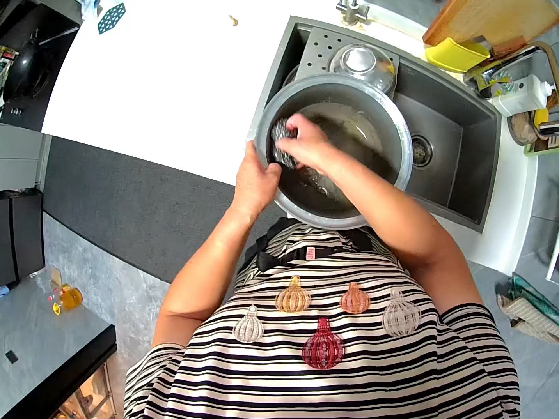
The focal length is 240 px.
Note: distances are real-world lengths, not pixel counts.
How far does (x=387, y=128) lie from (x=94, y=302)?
7.990 feet

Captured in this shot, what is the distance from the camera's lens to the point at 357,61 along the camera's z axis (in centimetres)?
44.3

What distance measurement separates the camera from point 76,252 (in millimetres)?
1528

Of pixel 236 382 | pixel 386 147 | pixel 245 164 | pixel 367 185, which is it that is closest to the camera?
pixel 236 382

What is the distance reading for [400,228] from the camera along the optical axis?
29.4 cm

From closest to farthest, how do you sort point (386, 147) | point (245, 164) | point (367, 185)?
point (367, 185)
point (245, 164)
point (386, 147)

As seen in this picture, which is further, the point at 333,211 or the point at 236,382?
the point at 333,211

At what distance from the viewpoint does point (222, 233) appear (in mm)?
349

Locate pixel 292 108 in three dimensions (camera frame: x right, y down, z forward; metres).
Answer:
(0.025, -0.200, 0.445)

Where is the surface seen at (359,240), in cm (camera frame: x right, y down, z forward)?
(12.9, 5.0, 37.2)

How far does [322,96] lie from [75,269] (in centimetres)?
238.8

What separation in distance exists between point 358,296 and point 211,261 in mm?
217

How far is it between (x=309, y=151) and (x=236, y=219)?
5.89 inches

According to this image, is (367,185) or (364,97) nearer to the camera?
(367,185)

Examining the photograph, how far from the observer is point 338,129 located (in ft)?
1.67

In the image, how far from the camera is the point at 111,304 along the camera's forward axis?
5.135ft

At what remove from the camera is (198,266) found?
1.129 feet

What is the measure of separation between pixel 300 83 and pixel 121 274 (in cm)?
184.9

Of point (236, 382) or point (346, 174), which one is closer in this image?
point (236, 382)

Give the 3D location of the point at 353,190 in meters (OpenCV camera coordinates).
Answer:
(0.109, -0.028, 0.341)

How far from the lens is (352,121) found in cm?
49.0

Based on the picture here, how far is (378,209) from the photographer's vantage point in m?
0.32

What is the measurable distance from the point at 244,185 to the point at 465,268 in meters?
0.34
